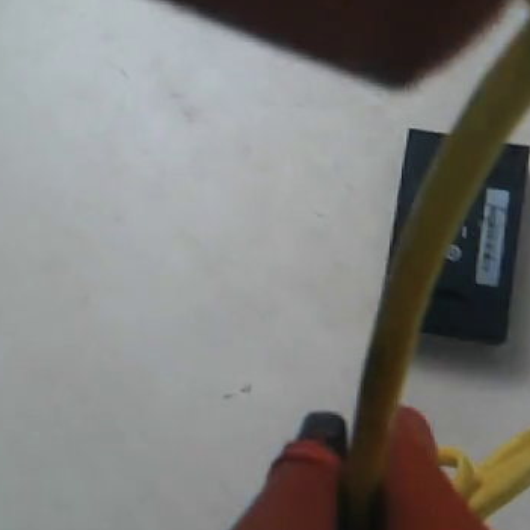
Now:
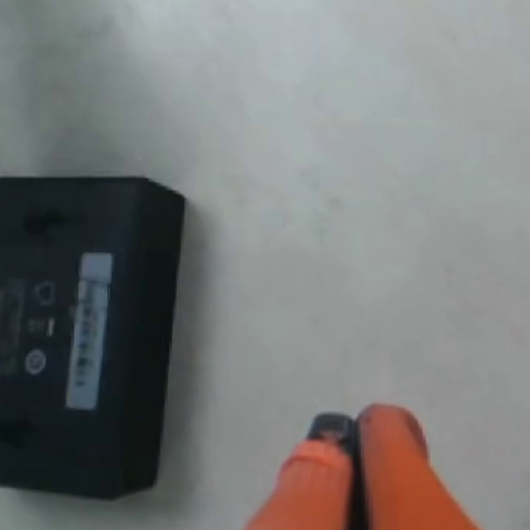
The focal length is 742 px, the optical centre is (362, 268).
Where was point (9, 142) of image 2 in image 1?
[387, 108]
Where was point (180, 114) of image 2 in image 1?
hidden
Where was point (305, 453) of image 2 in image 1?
on the gripper
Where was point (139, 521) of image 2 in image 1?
[483, 366]
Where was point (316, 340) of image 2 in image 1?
out of view
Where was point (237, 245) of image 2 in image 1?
out of view
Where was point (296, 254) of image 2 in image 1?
out of view
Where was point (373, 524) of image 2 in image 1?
on the gripper
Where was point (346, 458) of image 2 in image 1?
on the gripper
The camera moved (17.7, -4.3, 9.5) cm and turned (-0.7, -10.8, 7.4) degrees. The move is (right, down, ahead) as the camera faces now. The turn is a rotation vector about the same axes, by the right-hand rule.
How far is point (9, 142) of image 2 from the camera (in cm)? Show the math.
Same point in image 1: (387, 108)
Lens distortion: small
With the camera's turn undone = (387, 108) rotated by (0.7, 10.8, -7.4) degrees = (507, 84)
Parallax in x = 507 − 9 = 498 px
Pixels from centre = 507 − 362 = 145 px
Depth = (focal length × move right − pixels from centre × move ahead) / parallax = (742 × 17.7 − 145 × 9.5) / 498 = (13133.4 − 1377.5) / 498 = 11755.9 / 498 = 23.6 cm
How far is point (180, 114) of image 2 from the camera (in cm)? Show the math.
Same point in image 1: hidden, so can't triangulate
Estimated depth ≈ 22.2 cm
